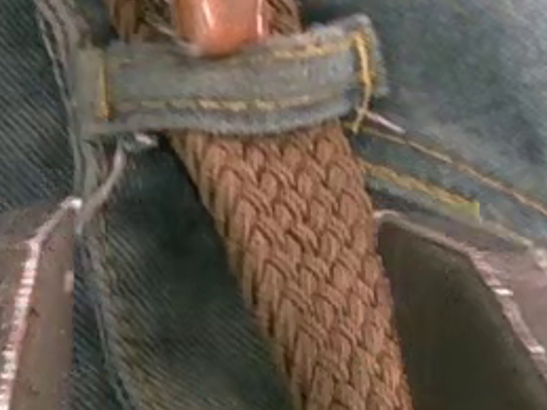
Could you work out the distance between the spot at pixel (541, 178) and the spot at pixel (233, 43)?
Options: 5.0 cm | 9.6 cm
5.0 cm
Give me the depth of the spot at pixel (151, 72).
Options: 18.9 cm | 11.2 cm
11.2 cm
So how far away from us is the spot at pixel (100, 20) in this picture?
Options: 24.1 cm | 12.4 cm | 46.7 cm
12.4 cm
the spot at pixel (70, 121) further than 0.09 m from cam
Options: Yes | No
Yes
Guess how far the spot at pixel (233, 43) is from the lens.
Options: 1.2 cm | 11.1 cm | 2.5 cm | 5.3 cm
11.1 cm
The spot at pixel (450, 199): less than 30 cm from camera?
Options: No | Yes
Yes
